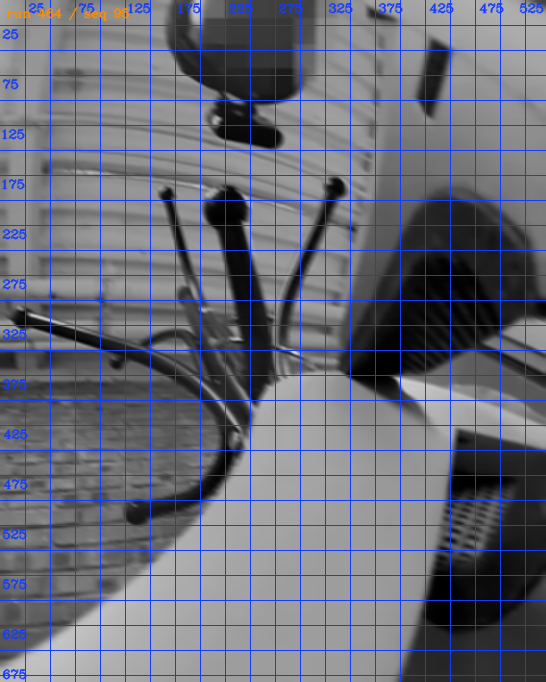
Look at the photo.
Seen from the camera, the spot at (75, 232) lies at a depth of one hundred thirty-four centimetres.
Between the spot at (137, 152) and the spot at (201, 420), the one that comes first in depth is the spot at (201, 420).
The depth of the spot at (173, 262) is one hundred sixty-three centimetres.
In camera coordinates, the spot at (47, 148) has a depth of one hundred fifteen centimetres.
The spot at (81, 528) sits fifty centimetres from the camera.
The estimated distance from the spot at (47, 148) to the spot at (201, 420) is one hundred fifty-one centimetres.
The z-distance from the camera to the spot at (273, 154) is one hundred seventy-three centimetres.
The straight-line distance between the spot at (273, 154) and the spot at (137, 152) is seventy-six centimetres.
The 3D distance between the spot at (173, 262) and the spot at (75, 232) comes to fifty-five centimetres.
